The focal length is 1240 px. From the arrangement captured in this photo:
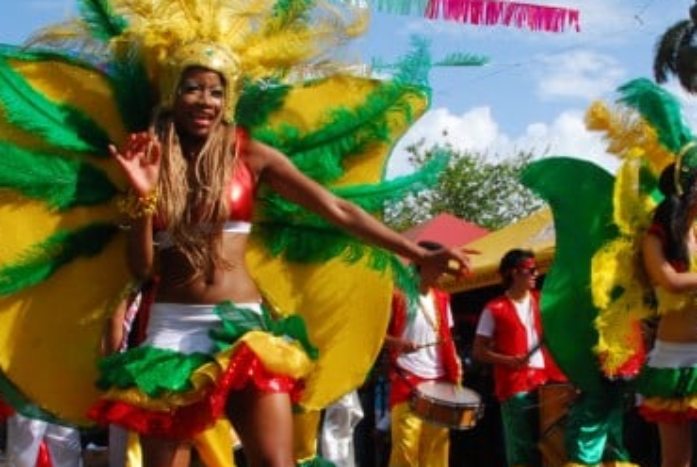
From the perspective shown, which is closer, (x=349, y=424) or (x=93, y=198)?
(x=93, y=198)

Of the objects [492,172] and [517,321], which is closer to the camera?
[517,321]

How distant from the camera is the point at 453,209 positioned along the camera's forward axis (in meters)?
40.8

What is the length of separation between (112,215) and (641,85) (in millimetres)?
2975

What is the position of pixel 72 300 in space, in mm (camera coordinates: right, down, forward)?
(-959, 234, 4356)

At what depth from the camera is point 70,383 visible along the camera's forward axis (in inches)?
172

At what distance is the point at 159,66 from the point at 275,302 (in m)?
0.97

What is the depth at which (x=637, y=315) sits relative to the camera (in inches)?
237

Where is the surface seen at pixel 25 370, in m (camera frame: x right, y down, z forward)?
(-1.11, 0.47, 4.32)

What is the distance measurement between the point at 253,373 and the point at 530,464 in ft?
15.0

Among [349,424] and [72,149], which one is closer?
[72,149]

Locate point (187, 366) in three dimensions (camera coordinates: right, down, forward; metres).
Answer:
(-0.49, 0.41, 3.82)

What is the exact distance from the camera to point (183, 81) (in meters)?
3.98

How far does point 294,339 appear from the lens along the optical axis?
4018 mm

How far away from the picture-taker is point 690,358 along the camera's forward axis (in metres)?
5.64

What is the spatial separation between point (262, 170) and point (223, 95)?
28cm

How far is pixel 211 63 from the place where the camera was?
4.00 m

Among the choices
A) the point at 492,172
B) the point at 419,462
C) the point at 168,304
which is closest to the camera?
the point at 168,304

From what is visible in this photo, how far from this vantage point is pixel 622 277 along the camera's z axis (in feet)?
19.8

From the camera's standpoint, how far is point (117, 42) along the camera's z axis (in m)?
4.29

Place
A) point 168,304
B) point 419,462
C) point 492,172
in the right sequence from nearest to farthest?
point 168,304 → point 419,462 → point 492,172

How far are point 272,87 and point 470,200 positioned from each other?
36233mm

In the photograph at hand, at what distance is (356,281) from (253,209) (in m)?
0.58
